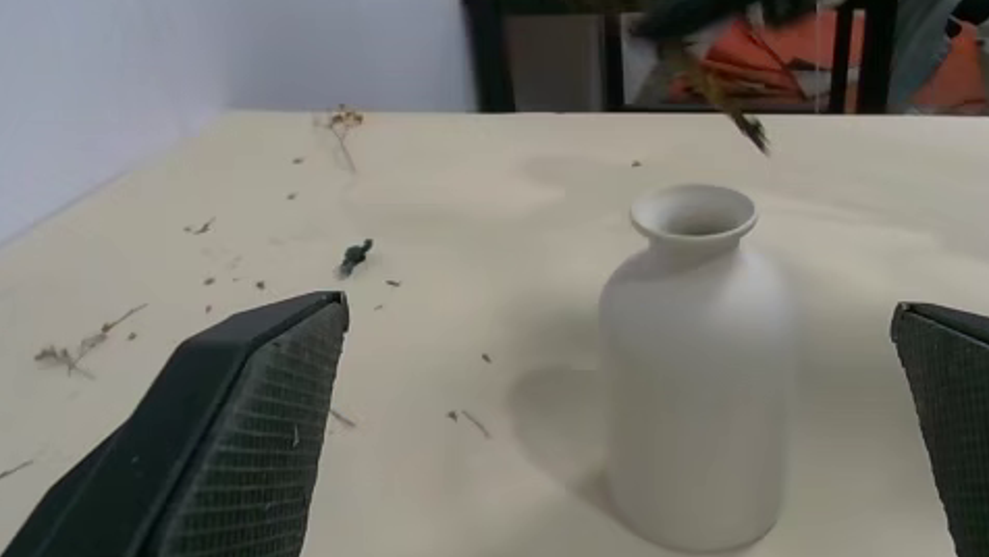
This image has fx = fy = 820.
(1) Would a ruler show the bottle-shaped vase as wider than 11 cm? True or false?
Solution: false
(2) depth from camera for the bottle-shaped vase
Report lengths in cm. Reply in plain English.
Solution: I'd estimate 28.3 cm.
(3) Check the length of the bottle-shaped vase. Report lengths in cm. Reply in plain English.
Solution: Probably 14.2 cm.
